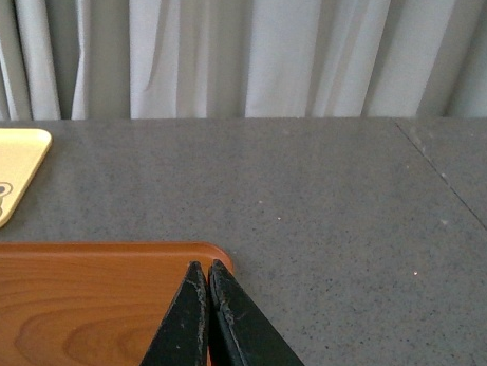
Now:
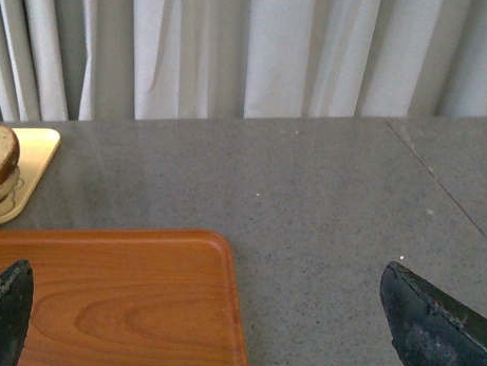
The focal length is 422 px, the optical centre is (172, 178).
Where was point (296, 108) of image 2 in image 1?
[300, 107]
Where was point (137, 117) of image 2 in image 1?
[133, 117]
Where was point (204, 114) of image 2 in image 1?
[203, 114]
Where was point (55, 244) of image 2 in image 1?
[44, 258]
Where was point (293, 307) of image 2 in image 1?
[300, 330]
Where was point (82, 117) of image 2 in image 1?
[76, 117]
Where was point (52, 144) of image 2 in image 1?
[43, 146]
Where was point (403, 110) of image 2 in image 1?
[412, 110]
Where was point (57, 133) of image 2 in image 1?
[48, 134]
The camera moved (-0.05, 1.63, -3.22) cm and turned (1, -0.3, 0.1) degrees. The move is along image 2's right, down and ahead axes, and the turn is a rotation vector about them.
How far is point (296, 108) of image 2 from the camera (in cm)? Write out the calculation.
Match in image 1: (300, 107)
Lens distortion: small
Without the rotation = (300, 107) rotated by (-1, 0.3, -0.1) degrees = (302, 114)
Disparity in x = 302 - 296 = 6 px, too small to triangulate
Estimated depth: about 67.8 cm
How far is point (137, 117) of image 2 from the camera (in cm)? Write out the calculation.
Match in image 1: (133, 117)
Lens distortion: small
Without the rotation = (133, 117) rotated by (-1, 0.3, -0.1) degrees = (135, 125)
Disparity in y = 125 - 117 = 8 px, too small to triangulate
Estimated depth: about 70.6 cm
